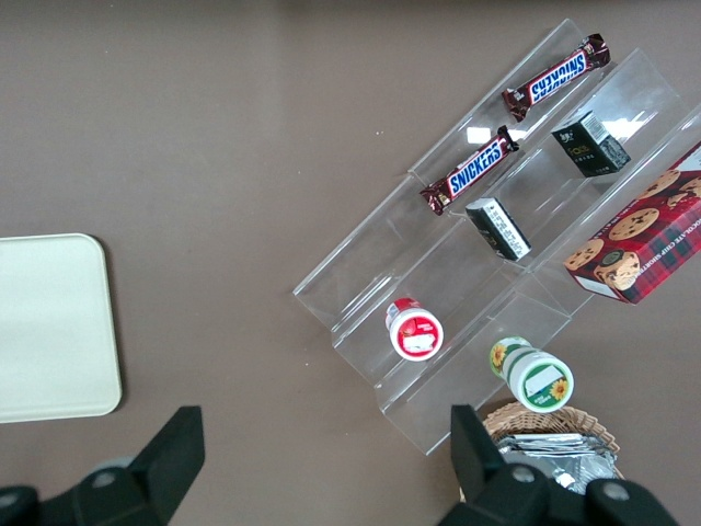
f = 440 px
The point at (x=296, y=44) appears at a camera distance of 56.5 centimeters.
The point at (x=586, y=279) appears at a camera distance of 41.8 centimeters.
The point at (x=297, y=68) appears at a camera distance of 56.8 centimeters.
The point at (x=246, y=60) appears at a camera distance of 56.5 centimeters.
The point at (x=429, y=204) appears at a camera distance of 53.7 centimeters.
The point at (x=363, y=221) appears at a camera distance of 59.4 centimeters.
